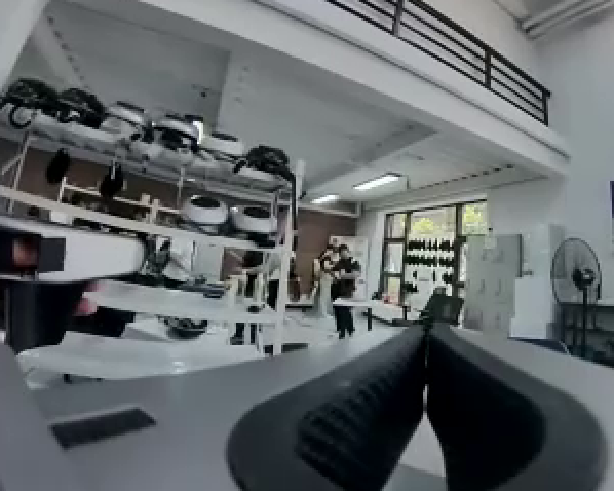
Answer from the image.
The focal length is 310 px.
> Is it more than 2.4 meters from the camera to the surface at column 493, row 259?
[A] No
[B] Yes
[B]
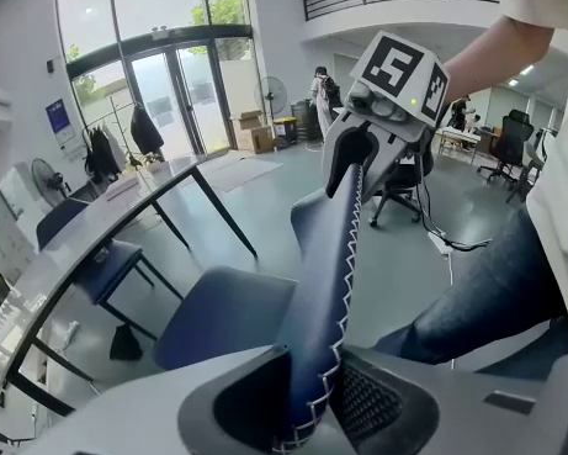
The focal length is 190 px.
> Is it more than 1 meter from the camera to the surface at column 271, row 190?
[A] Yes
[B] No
[A]
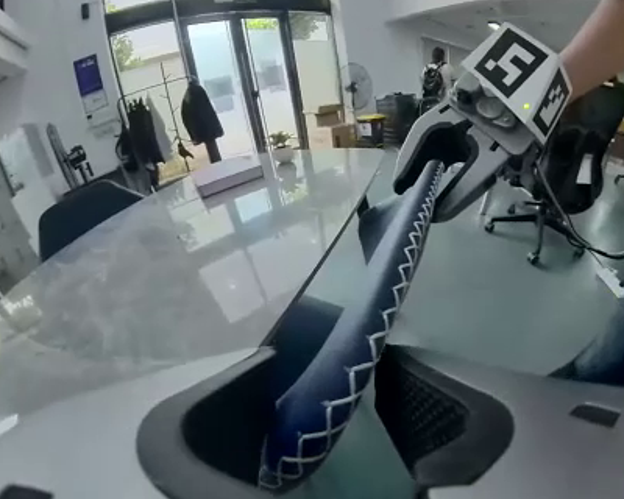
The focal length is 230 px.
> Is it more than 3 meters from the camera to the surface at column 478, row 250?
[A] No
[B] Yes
[A]
